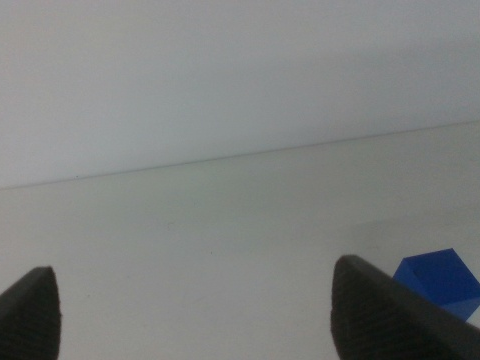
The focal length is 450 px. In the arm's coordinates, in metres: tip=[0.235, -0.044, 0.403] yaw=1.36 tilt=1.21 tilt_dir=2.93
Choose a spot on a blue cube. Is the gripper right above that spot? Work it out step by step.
Blue cube: pixel (442, 283)
Where the gripper would land: below the image
Error right in the image ~ 0.198 m
Error up in the image ~ 0.144 m
Image right, in the arm's axes = (cos(yaw), sin(yaw)) = (cos(1.36), sin(1.36)) = (0.209, 0.978)
Image up, in the arm's axes = (-sin(yaw), cos(yaw)) = (-0.978, 0.209)
Move = error right * image right + error up * image up = 0.198 * (0.209, 0.978) + 0.144 * (-0.978, 0.209) = (-0.099, 0.224) m
Target = tip + move = (0.235, -0.044) + (-0.099, 0.224) = (0.136, 0.180) m
Distance to move = sqrt((-0.099)**2 + 0.224**2) = 0.245 m
Lined up (within 0.02 m)? 0.245 >= 0.02, so no
